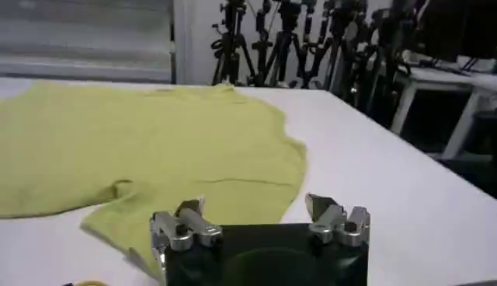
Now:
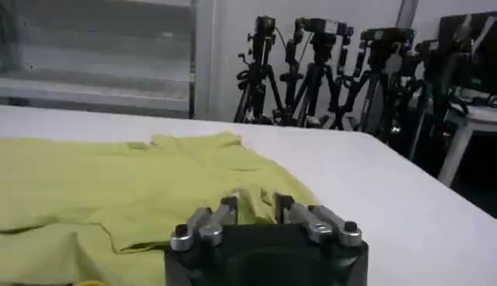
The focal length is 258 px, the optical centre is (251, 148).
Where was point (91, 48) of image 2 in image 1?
[60, 20]
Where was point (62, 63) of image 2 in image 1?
[30, 35]
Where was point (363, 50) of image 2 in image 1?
[326, 19]
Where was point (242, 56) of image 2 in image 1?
[216, 26]
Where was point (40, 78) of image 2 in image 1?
[11, 51]
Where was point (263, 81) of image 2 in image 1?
[237, 50]
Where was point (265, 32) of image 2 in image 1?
[236, 2]
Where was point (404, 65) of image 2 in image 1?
[360, 32]
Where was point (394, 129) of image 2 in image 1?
[352, 90]
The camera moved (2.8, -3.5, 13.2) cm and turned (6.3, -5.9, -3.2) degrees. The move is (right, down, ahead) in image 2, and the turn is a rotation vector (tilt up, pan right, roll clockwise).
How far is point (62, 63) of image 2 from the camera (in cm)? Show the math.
In image 1: (30, 35)
Lens distortion: small
Corrected for the turn = (30, 35) rotated by (-6.3, 5.9, 3.2) degrees = (85, 64)
Disparity in x = 85 - 62 = 23 px
Pixels from centre = 85 - 251 = -166 px
Depth = (focal length * move right - pixels from centre * move ahead) / disparity = (258 * 2.8 - (-166) * 13.2) / 23 = (722.4 - (-2191.2)) / 23 = 2913.6 / 23 = 126.7 cm
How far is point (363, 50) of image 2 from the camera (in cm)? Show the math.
In image 1: (326, 19)
Lens distortion: small
Corrected for the turn = (326, 19) rotated by (-6.3, 5.9, 3.2) degrees = (358, 54)
Disparity in x = 358 - 363 = -5 px, too small to triangulate
Estimated depth ~ 127.7 cm
